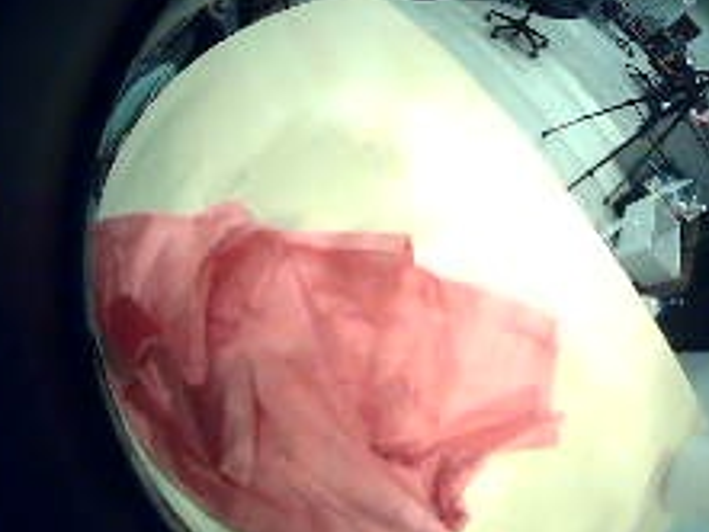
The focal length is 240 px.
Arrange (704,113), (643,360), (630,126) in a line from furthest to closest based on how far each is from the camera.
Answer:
(630,126) → (704,113) → (643,360)

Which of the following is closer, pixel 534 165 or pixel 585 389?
pixel 585 389

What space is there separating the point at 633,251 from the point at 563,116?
1.282 meters

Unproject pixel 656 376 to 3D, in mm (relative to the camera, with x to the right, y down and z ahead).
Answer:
(373, 178, 127)

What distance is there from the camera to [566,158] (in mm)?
1039

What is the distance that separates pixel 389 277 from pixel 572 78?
2.747m

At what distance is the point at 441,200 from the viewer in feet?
0.726

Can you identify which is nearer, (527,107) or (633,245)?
(633,245)

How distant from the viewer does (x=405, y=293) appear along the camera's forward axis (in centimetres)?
18.8

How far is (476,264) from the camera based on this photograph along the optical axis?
7.98 inches

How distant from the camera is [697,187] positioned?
368mm

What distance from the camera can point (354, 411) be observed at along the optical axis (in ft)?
0.570

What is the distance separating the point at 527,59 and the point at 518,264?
7.809 ft

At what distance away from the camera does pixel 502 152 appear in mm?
230

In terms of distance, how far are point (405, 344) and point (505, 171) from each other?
212 mm

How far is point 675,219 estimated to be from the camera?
1.389 ft

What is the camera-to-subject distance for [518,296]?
19.0 centimetres

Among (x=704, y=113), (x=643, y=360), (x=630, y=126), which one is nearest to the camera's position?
(x=643, y=360)

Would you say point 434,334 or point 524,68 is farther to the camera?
point 524,68

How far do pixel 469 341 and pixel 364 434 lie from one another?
111 mm

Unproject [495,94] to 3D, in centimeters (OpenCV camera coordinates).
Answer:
(74.8, -116.2, 120.4)

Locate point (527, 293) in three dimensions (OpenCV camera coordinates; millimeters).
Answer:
(159, 29, 189)

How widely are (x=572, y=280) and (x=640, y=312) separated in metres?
0.144
